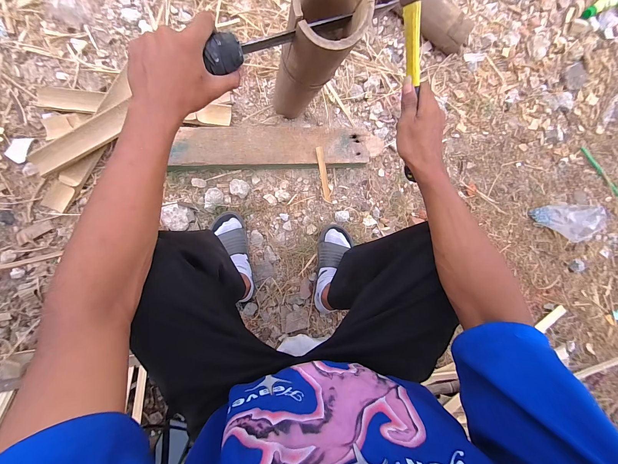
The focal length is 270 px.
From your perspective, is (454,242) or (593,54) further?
(593,54)

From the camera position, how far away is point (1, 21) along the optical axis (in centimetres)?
79.2

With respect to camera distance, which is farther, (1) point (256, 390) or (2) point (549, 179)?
(2) point (549, 179)

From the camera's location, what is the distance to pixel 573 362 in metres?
0.887

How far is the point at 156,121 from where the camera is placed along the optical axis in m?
0.295

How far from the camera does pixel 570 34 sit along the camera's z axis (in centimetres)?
94.6

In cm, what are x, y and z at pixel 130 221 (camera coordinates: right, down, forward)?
(-17.9, -1.0, 27.0)

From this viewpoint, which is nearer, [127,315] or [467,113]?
[127,315]

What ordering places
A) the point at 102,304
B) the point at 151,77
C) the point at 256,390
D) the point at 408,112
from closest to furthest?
the point at 102,304, the point at 151,77, the point at 256,390, the point at 408,112

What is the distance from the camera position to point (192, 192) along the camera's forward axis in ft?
2.605

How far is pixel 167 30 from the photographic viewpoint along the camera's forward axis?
29.9 centimetres

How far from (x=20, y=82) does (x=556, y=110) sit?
1.721m

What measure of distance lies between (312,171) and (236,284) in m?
0.411

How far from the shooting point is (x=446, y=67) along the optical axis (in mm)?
884

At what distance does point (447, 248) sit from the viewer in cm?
35.6

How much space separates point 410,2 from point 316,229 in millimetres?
561

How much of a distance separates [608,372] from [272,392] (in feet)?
4.162

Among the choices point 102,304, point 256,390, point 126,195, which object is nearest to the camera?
point 102,304

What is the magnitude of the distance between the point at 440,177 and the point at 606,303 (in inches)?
42.91

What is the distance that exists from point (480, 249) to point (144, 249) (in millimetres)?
392

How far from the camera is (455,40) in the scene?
0.836 meters

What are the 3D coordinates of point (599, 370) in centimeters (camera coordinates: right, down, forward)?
(97.7, 46.5, 90.6)

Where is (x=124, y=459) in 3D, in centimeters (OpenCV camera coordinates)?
(-12.6, 15.5, 18.4)
